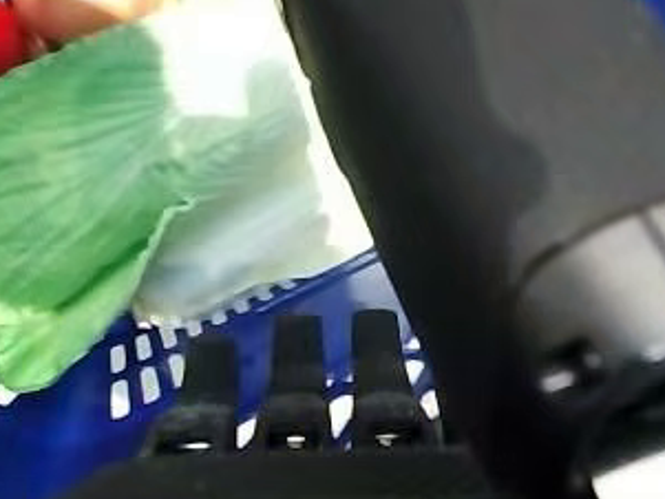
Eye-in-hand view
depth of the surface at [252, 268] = 35.2 cm.
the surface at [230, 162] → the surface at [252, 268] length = 6.5 cm.
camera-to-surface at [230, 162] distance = 31.0 cm.
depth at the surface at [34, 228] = 26.7 cm.
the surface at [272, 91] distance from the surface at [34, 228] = 11.6 cm.
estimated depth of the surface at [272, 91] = 30.8 cm.
